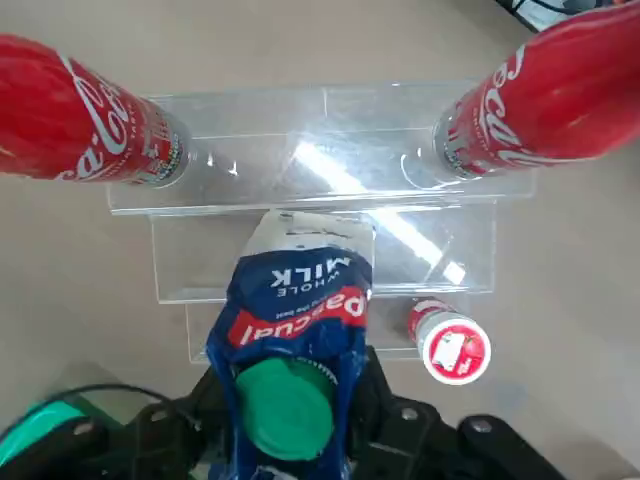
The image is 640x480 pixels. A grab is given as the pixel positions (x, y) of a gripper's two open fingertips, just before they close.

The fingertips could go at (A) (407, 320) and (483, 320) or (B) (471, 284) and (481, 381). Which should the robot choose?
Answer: A

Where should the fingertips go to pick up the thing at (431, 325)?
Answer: [[410, 363], [480, 312]]

